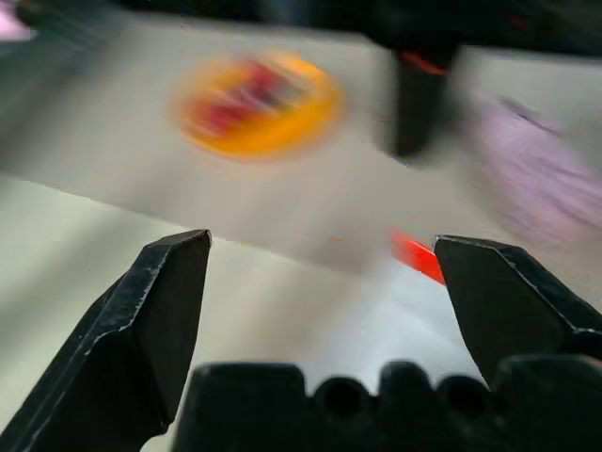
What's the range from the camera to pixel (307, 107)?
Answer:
0.432 m
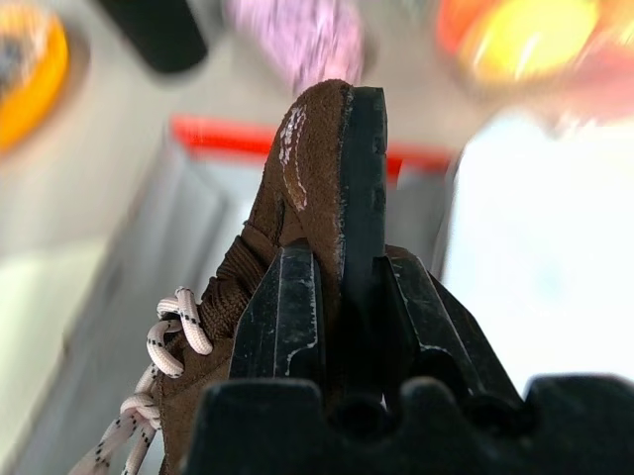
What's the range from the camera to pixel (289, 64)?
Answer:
0.268 m
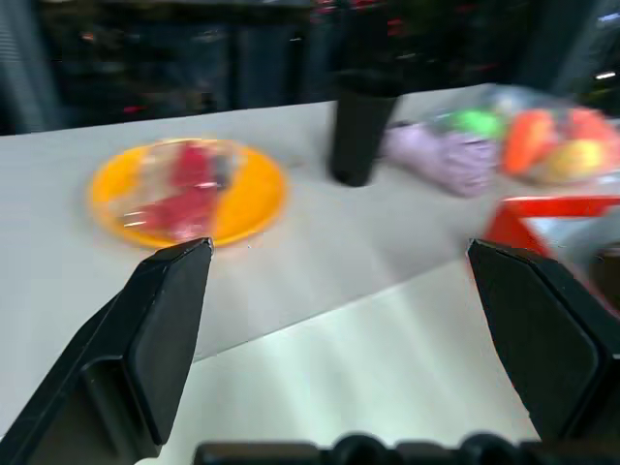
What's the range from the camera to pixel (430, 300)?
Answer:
0.335 m
